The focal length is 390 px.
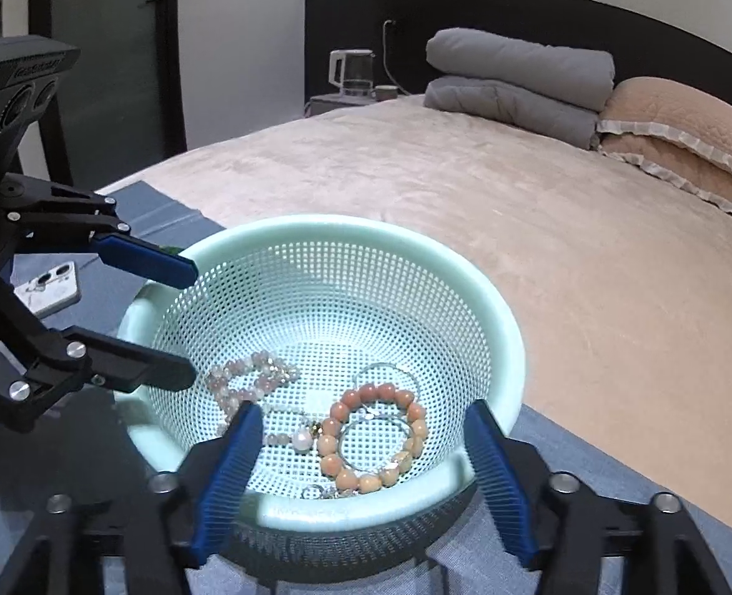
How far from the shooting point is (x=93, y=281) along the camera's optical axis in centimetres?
33.7

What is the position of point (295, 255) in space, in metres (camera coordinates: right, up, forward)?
(-0.049, 0.030, 0.267)

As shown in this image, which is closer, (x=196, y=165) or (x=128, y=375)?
(x=128, y=375)

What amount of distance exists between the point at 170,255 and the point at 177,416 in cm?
8.6

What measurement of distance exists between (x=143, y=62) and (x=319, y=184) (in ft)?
4.72

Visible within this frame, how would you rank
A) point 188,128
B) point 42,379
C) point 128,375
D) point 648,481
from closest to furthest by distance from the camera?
point 42,379, point 128,375, point 648,481, point 188,128

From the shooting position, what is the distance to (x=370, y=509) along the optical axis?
0.11m

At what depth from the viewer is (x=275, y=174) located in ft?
1.90

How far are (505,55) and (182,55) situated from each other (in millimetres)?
1382

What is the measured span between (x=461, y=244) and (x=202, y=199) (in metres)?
0.36

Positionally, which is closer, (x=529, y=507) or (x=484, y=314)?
(x=529, y=507)

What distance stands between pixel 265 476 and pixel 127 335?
0.347ft

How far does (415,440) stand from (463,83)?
124.1cm

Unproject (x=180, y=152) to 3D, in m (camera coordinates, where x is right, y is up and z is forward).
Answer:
(-0.890, 0.710, 1.607)

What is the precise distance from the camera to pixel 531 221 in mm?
471

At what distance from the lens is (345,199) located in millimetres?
490

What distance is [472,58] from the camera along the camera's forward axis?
1.05 meters

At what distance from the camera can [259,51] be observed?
1677 millimetres

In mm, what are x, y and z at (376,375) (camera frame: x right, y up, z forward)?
(7, -52, 253)

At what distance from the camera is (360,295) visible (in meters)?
0.28

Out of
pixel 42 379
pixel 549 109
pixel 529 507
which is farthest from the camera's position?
pixel 549 109

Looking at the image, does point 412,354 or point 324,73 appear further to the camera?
point 324,73

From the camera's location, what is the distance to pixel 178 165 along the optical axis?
0.64m
